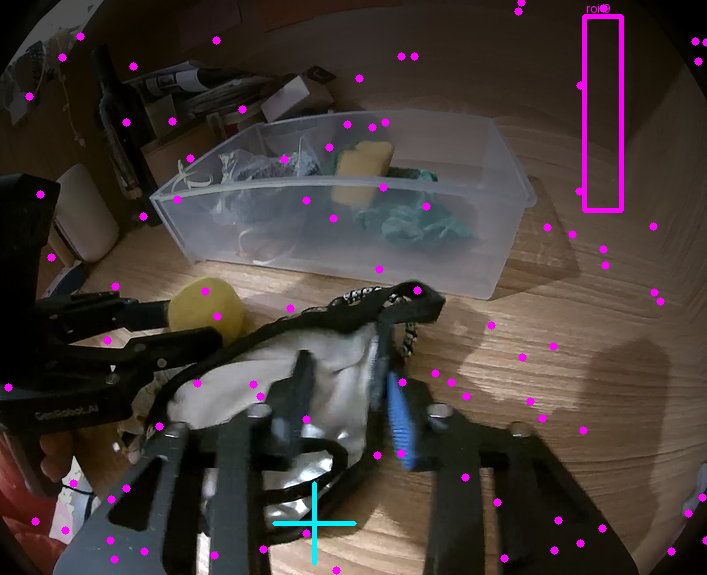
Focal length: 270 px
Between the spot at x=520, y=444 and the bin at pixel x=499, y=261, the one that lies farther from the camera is the bin at pixel x=499, y=261.
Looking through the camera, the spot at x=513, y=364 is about 5 inches away.
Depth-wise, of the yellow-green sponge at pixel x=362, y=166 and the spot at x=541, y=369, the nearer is the spot at x=541, y=369.
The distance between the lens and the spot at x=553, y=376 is 4 inches.
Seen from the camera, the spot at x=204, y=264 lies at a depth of 9 inches.
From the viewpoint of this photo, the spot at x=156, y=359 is 4 inches away.
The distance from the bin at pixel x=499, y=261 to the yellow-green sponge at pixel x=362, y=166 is 4 inches.
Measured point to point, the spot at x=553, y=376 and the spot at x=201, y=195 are 9 inches apart.
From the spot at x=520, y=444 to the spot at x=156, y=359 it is 6 inches.
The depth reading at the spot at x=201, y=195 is 6 inches.
